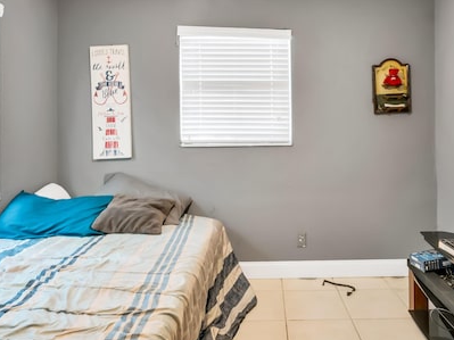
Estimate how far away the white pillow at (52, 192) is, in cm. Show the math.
Edge pixels: (38, 189), (71, 197)
Real span ≈ 28.7 cm
Span in the image = √((71 - 38)² + (197 - 189)²) = 34 px
Focal length ≈ 340 px
Distance from the camera = focal length × real span / span in the image = 340 × 28.7 / 34 = 287.0 cm
